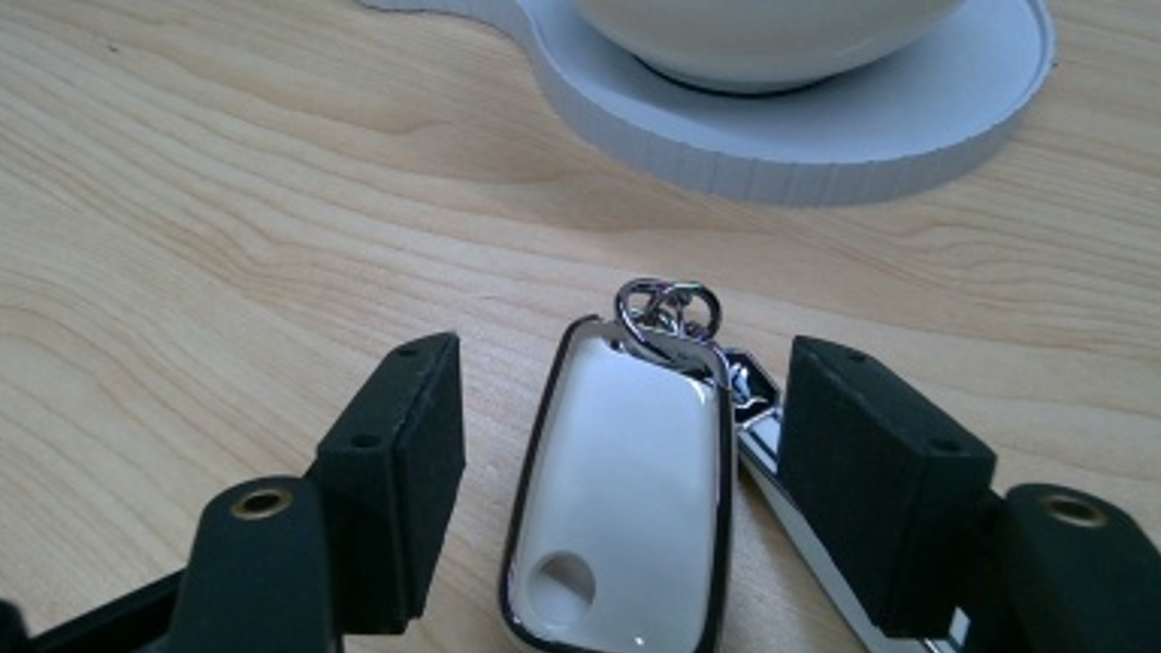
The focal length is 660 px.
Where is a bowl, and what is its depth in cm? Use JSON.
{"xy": [733, 46], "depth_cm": 15.8}
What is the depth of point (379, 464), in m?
0.071
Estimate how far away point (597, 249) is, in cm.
18.0
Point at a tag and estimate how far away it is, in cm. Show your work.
Location: (612, 569)
Edge pixels: (524, 464), (728, 489)
Span in pixels = sqrt((728 - 524)^2 + (489 - 464)^2) = 206 px
True span: about 3.9 cm
Depth = focal length * true span / span in pixels = 660 * 3.9 / 206 = 12.5 cm
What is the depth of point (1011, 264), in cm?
17.2
